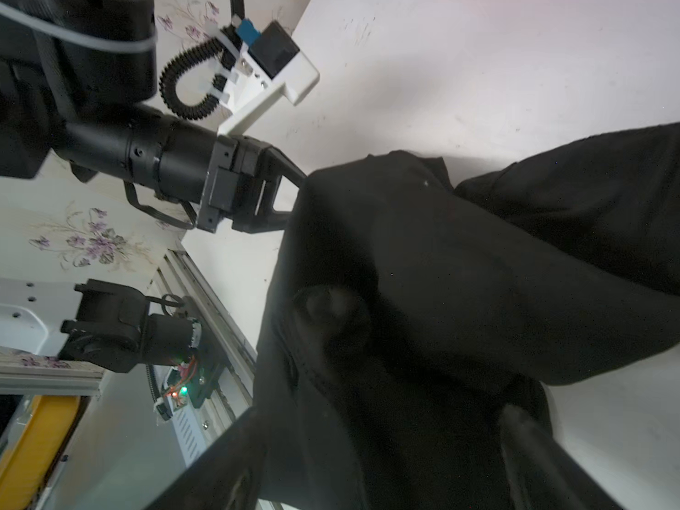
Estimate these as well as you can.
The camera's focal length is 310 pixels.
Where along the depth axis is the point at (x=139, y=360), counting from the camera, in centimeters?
43.2 centimeters
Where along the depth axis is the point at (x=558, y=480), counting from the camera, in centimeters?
6.0 centimeters
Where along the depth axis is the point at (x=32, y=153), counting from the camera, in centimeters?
22.9 centimeters
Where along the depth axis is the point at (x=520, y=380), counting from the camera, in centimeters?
17.9 centimeters
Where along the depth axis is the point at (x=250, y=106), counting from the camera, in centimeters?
24.0 centimeters
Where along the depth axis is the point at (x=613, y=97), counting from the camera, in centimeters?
19.8 centimeters
